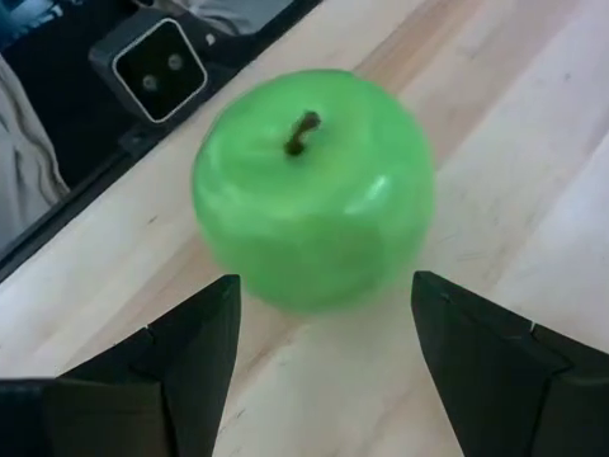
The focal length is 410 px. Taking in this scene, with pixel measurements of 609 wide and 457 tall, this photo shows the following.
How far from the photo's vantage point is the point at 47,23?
0.47 m

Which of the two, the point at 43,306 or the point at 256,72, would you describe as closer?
the point at 43,306

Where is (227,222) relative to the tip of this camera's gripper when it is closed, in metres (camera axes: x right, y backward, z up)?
(-0.031, -0.015, 0.020)

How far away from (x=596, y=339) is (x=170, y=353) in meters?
0.14

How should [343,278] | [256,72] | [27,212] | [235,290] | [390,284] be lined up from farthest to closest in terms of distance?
[27,212] > [256,72] > [390,284] > [343,278] > [235,290]

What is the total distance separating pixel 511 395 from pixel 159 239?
0.562ft

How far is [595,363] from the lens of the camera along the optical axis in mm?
61

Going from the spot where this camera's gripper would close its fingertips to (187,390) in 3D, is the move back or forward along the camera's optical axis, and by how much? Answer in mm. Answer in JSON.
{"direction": "back", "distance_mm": 41}

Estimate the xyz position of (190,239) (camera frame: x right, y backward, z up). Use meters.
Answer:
(-0.054, -0.197, -0.005)

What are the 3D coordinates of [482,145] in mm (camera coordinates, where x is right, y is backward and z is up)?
(80, -186, 37)

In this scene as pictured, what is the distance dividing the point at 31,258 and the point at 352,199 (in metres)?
0.19

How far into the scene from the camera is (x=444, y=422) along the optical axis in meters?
0.13

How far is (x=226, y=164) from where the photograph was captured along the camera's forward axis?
129 mm

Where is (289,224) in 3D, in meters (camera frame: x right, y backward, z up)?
(-0.004, -0.118, 0.001)

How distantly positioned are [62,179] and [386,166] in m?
0.43

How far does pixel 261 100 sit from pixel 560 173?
0.409ft

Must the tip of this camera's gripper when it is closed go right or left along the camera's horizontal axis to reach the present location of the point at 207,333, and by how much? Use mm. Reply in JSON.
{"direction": "left", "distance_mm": 27}

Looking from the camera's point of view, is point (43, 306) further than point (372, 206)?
Yes

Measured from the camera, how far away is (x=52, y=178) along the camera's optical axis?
44.3 cm

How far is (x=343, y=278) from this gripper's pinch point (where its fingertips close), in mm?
18

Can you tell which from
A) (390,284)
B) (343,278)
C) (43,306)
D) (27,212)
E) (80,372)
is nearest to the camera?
(80,372)

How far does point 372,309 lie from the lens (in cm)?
15.9

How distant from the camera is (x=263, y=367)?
0.515 feet

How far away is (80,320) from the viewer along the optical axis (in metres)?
0.19

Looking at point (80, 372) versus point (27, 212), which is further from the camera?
point (27, 212)

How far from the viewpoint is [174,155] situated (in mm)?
229

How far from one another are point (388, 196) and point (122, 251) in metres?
0.14
